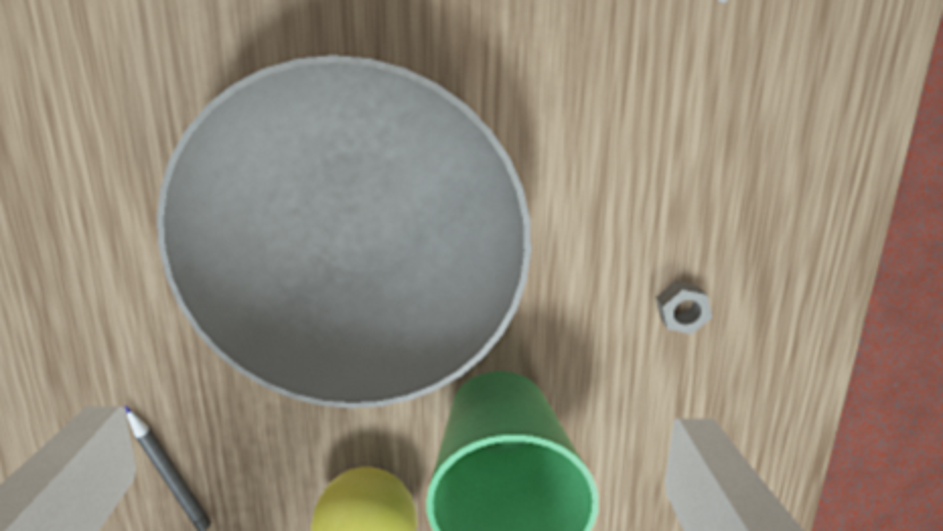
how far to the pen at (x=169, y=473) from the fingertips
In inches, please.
13.8 in
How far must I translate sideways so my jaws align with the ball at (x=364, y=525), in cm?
3.7 cm left
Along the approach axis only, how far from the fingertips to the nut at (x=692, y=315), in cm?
23.0 cm
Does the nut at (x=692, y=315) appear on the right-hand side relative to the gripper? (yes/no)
Yes
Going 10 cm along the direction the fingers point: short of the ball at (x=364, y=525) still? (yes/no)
Yes
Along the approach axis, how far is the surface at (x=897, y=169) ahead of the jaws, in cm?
23.7 cm
